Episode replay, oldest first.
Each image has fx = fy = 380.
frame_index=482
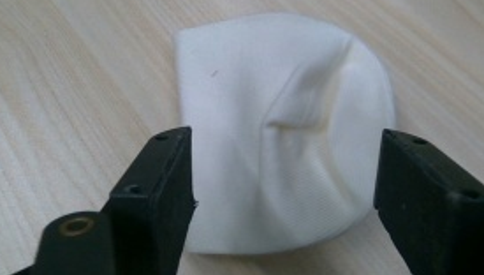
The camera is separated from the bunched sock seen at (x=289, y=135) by 125mm.
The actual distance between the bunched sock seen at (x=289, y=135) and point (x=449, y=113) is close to 76mm.
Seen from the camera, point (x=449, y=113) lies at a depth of 155mm.
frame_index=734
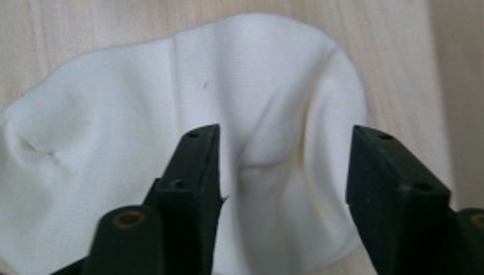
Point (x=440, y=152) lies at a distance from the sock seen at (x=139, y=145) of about 118mm.
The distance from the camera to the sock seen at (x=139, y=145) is 154mm.
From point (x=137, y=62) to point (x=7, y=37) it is 57mm.
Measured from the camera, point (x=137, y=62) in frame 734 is 156mm away.
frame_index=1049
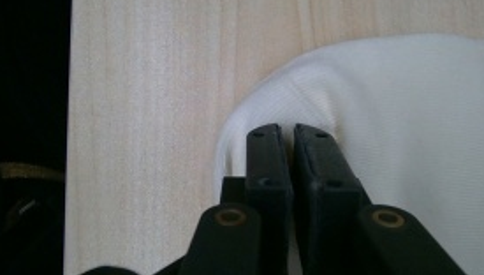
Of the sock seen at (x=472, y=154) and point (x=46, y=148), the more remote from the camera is point (x=46, y=148).
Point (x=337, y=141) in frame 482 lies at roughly 129mm from the camera.
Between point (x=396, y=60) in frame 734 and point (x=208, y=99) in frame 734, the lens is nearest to point (x=208, y=99) in frame 734.
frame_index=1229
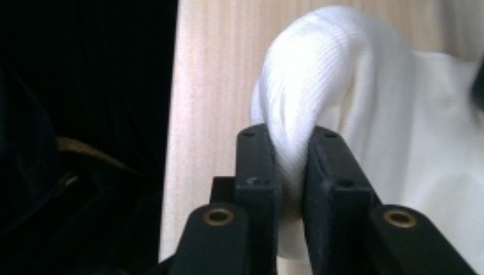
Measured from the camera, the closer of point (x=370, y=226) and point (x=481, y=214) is point (x=370, y=226).
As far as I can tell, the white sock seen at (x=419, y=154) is 143mm from the camera.
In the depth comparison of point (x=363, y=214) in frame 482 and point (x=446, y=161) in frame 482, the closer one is point (x=446, y=161) in frame 482.
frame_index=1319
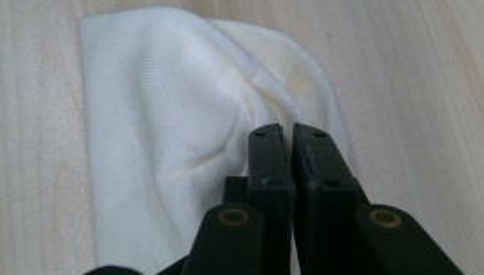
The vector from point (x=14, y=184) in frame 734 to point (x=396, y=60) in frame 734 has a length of 158mm.
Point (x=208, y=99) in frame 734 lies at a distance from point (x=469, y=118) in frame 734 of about 102mm.
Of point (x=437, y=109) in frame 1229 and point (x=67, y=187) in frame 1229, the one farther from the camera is point (x=67, y=187) in frame 1229.
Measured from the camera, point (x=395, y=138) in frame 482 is 90mm away.
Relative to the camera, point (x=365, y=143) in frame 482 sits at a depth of 127mm.
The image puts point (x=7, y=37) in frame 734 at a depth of 160mm.
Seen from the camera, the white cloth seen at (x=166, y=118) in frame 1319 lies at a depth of 103mm.
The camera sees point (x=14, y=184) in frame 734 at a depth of 150mm.
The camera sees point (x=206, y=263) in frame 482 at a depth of 137mm.
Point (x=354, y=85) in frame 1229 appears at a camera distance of 120mm.
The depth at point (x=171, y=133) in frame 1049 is 127mm.
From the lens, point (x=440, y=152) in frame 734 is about 148mm away.
